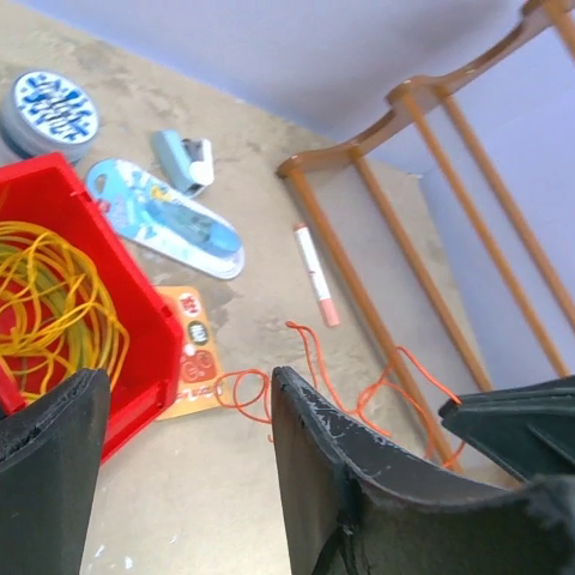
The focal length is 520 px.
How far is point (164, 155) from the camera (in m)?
0.491
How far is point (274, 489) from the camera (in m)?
0.428
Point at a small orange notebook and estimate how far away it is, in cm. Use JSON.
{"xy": [201, 370], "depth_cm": 41.4}
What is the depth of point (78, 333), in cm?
34.6
